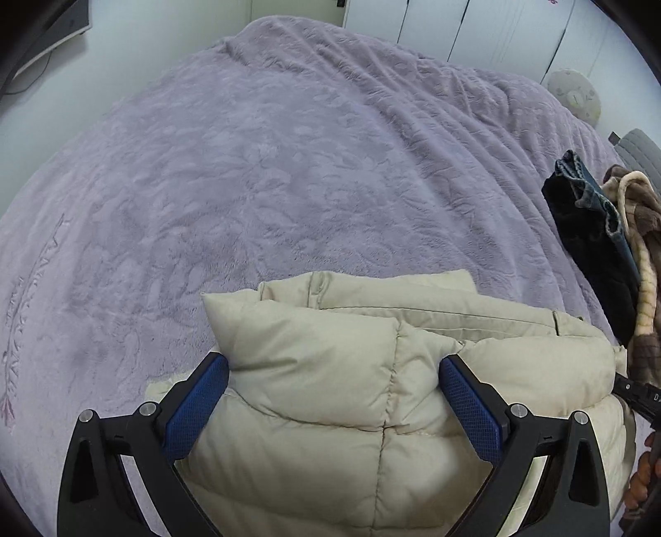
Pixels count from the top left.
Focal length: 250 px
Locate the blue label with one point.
not in this picture
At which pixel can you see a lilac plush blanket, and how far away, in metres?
[256, 174], 0.199 m
